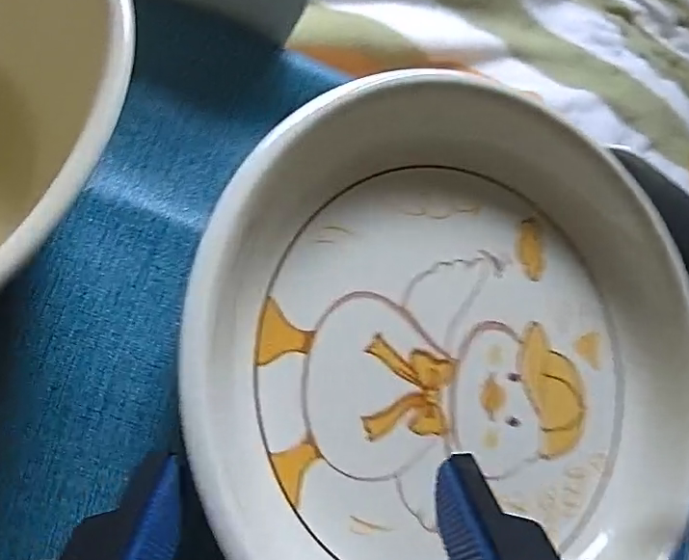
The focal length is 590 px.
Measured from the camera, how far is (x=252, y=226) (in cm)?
13.3

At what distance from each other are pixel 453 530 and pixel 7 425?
10.1 cm

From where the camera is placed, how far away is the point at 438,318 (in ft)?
0.545

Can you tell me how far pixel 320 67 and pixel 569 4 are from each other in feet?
1.646

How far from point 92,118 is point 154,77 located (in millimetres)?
72

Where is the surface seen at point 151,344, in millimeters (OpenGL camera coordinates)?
(-46, -15, -138)

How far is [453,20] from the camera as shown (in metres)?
0.457

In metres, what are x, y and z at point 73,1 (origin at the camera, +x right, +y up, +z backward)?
(-0.053, 0.057, -0.101)

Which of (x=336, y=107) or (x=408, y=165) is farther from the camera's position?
(x=408, y=165)

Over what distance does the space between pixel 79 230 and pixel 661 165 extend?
56.2 centimetres

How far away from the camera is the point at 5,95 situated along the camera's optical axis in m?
0.122

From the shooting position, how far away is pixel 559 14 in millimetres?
535

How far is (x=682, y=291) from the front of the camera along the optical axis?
0.179m

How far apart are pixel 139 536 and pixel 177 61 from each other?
0.418 feet

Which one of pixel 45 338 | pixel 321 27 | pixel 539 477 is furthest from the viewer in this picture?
pixel 321 27

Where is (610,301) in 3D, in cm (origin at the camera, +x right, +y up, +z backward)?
(9.2, -0.6, -19.2)

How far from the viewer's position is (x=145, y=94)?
0.152 metres

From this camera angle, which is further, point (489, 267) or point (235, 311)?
point (489, 267)

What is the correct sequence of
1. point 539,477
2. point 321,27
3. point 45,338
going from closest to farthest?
point 45,338
point 539,477
point 321,27

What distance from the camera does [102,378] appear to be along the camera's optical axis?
5.16 inches

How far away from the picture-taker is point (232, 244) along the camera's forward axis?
0.409ft

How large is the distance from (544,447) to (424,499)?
0.046 m

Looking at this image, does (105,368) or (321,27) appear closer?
(105,368)
